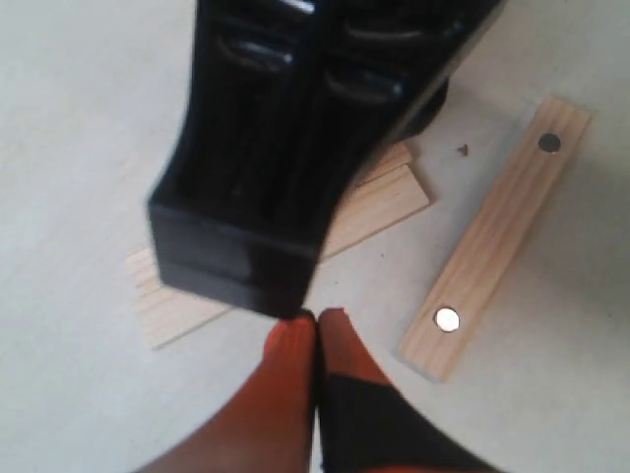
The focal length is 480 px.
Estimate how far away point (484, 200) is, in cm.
17.4
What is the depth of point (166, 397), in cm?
16.5
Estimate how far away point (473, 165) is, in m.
0.181
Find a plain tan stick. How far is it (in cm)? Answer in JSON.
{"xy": [486, 250], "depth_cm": 16.7}
